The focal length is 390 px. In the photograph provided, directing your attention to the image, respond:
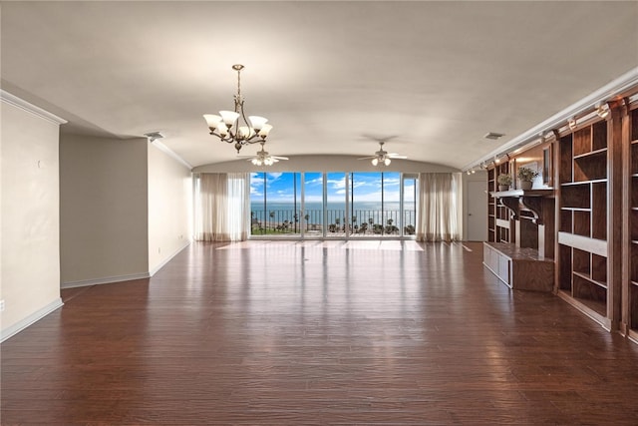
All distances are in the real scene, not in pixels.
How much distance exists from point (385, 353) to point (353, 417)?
3.31 ft

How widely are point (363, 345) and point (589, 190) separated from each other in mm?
3819

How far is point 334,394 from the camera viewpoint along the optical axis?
103 inches

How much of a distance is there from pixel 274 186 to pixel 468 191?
251 inches

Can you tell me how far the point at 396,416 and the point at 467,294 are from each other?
129 inches

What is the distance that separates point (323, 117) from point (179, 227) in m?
5.48

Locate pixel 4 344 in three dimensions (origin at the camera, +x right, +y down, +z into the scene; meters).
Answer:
(-2.83, 1.19, 3.55)

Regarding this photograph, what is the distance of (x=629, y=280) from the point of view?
361cm

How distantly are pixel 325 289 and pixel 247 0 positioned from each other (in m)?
4.01

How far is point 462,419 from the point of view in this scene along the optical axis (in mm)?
2336

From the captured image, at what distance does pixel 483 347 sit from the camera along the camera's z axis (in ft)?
11.2

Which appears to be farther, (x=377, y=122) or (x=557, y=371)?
(x=377, y=122)

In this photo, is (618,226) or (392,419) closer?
(392,419)

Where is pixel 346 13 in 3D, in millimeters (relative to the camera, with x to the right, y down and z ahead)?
(184, -1338, 2646)

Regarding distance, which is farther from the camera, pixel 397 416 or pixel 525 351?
pixel 525 351

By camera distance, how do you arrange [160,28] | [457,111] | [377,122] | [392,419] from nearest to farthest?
[392,419] → [160,28] → [457,111] → [377,122]

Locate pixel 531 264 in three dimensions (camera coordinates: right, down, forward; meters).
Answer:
(2.98, 0.73, 5.52)

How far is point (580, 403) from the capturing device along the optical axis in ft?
8.18

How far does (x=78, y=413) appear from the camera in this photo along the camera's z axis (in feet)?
7.96

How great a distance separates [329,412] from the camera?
7.93 feet

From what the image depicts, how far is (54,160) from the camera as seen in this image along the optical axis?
473cm

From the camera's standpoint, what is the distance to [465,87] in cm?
418

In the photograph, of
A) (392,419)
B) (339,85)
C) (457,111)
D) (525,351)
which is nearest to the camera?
(392,419)
